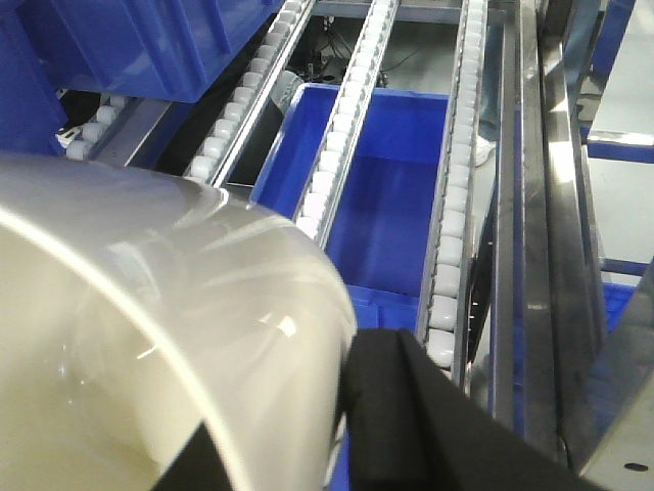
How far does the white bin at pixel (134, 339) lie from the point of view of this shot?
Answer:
Approximately 157 mm
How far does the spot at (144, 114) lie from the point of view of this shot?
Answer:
Approximately 596 mm
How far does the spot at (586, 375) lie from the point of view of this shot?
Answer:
Approximately 345 mm
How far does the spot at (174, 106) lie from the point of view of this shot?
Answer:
Approximately 610 mm
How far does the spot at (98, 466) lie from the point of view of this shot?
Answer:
Approximately 150 mm
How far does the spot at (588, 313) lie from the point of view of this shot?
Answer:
Approximately 392 mm
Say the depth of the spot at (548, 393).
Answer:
Approximately 374 mm
